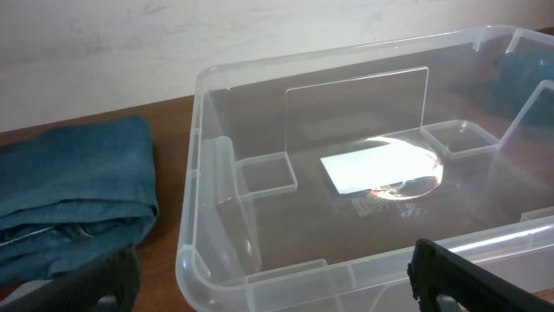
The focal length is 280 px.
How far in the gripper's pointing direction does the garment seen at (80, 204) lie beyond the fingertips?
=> Roughly 154 millimeters.
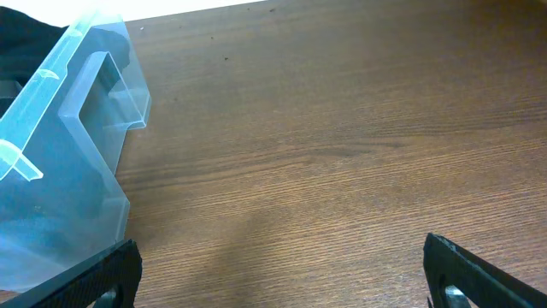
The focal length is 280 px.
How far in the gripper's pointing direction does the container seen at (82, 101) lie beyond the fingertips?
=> Roughly 121 millimeters.
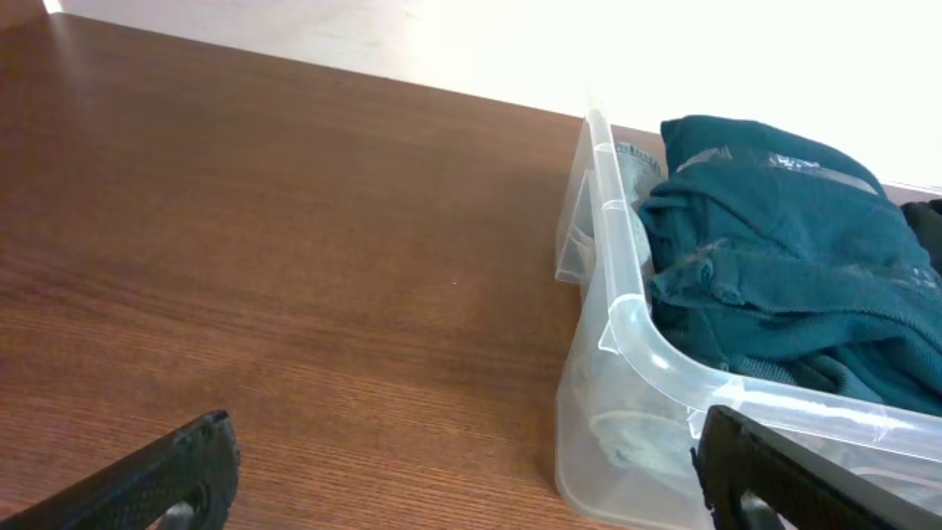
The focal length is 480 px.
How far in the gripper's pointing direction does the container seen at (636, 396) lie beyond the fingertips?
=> Roughly 49 millimeters.
